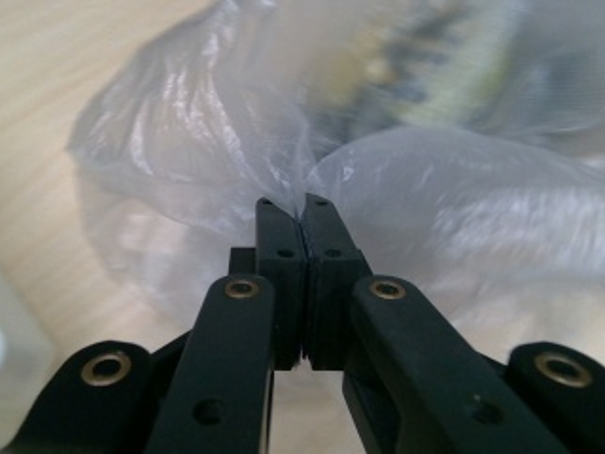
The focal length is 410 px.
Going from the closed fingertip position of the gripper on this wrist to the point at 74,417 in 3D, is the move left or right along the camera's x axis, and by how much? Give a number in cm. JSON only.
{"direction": "left", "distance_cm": 2.8}

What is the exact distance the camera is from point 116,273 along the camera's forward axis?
0.690 feet

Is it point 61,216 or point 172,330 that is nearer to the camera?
point 172,330

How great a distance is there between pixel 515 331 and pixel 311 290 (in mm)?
158

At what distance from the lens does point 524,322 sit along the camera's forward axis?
8.12 inches

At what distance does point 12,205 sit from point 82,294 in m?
0.076

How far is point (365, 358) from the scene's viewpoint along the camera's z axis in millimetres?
75

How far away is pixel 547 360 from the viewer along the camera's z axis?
0.213 ft

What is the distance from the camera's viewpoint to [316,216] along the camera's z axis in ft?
0.320

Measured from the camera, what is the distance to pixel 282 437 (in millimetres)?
182

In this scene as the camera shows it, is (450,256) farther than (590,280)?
No

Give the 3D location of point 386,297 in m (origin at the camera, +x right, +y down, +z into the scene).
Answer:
(0.015, 0.013, 0.075)

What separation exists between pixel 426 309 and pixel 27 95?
30.1 centimetres

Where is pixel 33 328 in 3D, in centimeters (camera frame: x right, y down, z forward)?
(-13.0, 4.9, 18.6)

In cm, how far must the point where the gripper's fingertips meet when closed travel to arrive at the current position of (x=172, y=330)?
11.8

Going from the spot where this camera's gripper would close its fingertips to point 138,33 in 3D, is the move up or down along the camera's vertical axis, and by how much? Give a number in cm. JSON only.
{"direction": "up", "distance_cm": 14.5}

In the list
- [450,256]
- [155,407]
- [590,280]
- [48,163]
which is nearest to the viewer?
[155,407]

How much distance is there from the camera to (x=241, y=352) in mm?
59

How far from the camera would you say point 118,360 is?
61mm

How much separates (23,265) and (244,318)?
20.2 cm

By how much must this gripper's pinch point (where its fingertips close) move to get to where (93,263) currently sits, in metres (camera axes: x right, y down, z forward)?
(-0.112, 0.018, 0.100)

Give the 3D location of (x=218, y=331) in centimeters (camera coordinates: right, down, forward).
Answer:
(-1.3, 1.6, 6.3)

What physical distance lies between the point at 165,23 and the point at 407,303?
11.89 inches

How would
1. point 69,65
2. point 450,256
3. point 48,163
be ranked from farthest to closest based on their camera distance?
point 69,65 → point 48,163 → point 450,256

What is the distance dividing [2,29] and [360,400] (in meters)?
0.369

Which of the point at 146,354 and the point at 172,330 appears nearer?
the point at 146,354

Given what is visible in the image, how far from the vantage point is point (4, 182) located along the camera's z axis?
23.2cm
